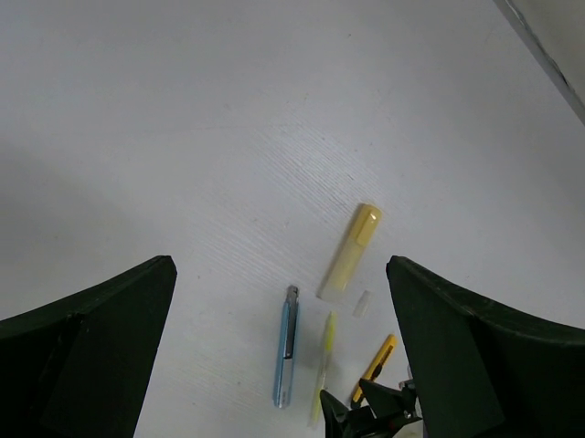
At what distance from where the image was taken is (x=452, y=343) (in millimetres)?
91

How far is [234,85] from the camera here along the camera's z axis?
341 mm

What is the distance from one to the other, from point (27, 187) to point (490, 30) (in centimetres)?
51.5

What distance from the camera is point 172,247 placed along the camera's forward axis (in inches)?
13.67

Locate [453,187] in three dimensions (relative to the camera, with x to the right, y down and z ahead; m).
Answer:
(0.196, -0.045, 0.439)

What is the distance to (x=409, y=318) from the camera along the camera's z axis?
0.12m

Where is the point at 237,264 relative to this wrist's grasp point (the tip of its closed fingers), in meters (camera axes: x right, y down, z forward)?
(-0.054, 0.025, 0.220)

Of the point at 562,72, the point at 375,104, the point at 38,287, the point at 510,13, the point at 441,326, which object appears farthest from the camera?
the point at 562,72

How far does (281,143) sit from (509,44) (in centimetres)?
31.5

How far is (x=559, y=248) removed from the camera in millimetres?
514

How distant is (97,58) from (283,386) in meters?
0.37

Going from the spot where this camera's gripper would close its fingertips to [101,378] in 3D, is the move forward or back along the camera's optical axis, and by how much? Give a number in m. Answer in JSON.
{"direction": "back", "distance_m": 0.055}

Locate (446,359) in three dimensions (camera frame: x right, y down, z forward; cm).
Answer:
(4.0, 3.6, 9.5)

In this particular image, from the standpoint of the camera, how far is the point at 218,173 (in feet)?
1.15

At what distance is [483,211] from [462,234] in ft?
0.14

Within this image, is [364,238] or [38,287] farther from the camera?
[364,238]

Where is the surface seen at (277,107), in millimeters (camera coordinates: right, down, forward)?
(-18, -117, 357)

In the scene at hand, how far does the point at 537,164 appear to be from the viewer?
1.559 ft

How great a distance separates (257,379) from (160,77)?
326 millimetres

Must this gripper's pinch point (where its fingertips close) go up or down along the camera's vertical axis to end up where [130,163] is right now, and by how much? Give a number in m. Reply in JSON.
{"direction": "up", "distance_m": 0.071}

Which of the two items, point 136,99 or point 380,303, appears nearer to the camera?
point 136,99

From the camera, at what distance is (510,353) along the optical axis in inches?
2.62

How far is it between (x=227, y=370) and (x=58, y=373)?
0.33 metres

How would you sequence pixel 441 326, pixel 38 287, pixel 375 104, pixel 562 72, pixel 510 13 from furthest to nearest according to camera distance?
pixel 562 72 → pixel 510 13 → pixel 375 104 → pixel 38 287 → pixel 441 326

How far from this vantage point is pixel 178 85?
0.33 meters

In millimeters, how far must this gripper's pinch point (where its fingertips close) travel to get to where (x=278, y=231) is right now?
229

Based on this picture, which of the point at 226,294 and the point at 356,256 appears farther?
the point at 356,256
